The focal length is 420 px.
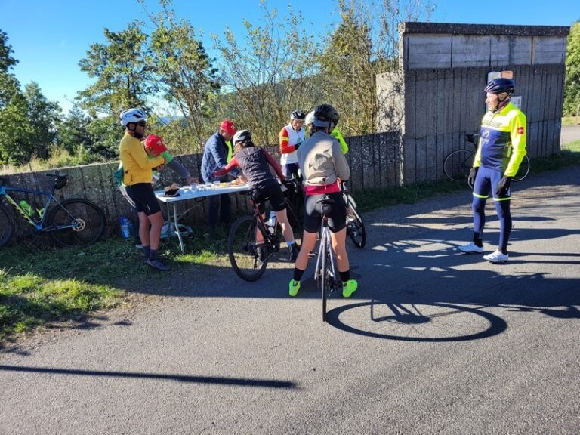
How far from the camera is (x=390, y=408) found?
270 centimetres

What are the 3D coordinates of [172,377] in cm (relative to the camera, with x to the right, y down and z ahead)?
(-89, 122, 316)

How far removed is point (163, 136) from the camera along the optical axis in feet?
34.7

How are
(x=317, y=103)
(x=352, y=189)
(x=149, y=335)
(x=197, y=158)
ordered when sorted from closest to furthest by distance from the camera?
(x=149, y=335) < (x=197, y=158) < (x=352, y=189) < (x=317, y=103)

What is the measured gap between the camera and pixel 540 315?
3816 millimetres

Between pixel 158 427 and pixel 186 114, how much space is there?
333 inches

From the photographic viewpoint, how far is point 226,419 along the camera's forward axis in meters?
2.68

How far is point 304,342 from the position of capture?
3559 mm

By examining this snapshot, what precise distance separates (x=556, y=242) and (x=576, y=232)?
669 millimetres

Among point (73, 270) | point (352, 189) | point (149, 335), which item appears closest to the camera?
point (149, 335)

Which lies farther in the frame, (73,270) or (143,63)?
(143,63)

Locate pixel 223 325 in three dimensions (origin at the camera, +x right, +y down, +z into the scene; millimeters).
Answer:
(-627, 1028, 3951)

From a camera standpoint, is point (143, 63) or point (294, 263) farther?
point (143, 63)

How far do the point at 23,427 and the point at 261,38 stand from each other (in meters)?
8.55

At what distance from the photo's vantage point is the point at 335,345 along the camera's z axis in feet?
11.4

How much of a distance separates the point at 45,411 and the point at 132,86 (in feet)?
39.4

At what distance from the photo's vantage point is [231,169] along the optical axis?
5.46m

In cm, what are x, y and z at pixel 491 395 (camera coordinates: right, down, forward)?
(134, 118, 277)

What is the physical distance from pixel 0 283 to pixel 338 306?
3968mm

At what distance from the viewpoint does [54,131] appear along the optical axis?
57000 millimetres

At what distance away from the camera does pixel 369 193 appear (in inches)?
356

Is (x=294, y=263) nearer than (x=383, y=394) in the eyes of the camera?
No

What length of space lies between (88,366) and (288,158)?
15.8ft
